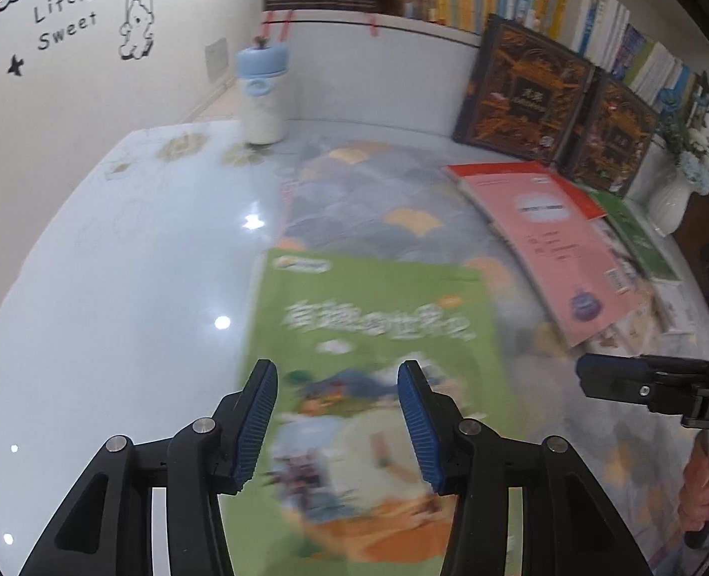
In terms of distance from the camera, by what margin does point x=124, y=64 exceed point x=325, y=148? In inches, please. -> approximately 23.9 inches
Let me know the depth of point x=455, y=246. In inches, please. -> approximately 11.2 inches
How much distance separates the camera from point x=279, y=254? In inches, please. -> approximately 8.4 inches
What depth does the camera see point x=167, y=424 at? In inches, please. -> approximately 6.5 inches
